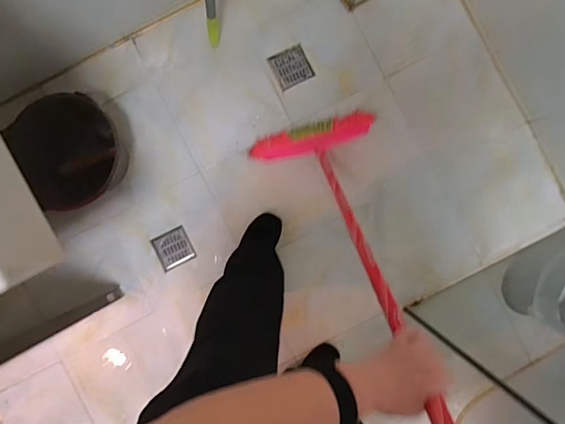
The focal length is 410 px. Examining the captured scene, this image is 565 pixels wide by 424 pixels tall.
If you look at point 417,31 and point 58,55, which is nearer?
point 58,55

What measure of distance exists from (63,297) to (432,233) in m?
1.06

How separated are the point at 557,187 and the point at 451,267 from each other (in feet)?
1.22

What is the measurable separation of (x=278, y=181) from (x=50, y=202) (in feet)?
1.98

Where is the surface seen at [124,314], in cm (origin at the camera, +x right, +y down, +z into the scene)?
(-45.6, 29.7, 119.9)

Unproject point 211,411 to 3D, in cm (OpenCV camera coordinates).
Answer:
(-5.2, 14.6, 30.3)

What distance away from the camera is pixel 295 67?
1199 millimetres

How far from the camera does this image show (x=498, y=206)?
3.935 feet

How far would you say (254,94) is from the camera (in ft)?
3.91

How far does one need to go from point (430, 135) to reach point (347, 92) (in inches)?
10.86

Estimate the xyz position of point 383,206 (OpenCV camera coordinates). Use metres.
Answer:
(0.298, -0.016, 1.223)

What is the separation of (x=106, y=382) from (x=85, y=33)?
0.96 metres

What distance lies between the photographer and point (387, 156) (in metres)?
1.22

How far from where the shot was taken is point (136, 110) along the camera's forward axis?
1.21 metres

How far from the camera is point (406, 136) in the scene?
1224 millimetres

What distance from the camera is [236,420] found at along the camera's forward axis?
1.039ft

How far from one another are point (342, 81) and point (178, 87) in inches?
18.60

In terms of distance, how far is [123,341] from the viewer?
3.902 feet

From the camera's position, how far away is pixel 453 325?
1203 millimetres
